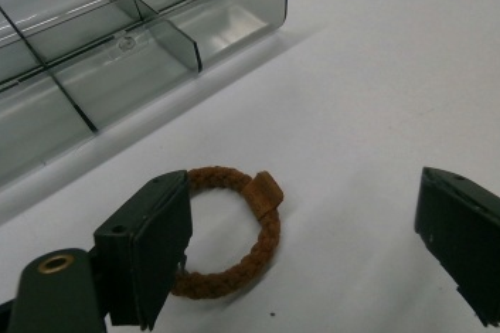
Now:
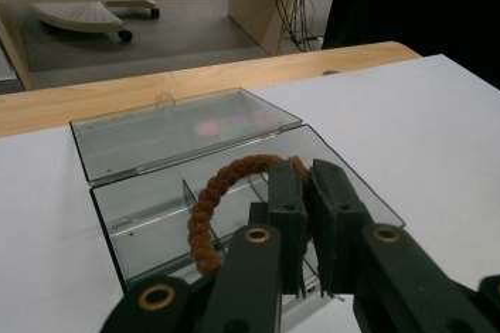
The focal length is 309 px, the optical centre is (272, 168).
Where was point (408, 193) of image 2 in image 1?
out of view
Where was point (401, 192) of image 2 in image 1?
out of view
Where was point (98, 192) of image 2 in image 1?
out of view
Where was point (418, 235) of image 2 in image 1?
[345, 11]
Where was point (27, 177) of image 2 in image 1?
out of view
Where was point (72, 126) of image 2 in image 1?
out of view
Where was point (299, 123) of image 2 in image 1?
out of view
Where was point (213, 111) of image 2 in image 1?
out of view
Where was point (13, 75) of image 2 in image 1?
out of view
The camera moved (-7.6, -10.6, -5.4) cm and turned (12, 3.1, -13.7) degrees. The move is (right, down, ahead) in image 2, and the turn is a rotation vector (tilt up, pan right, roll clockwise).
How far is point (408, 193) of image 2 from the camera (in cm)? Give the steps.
Same point in image 1: out of view, so can't triangulate
Depth ~ 30.8 cm
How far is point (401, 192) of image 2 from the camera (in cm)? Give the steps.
Same point in image 1: out of view, so can't triangulate
Depth ~ 30.7 cm
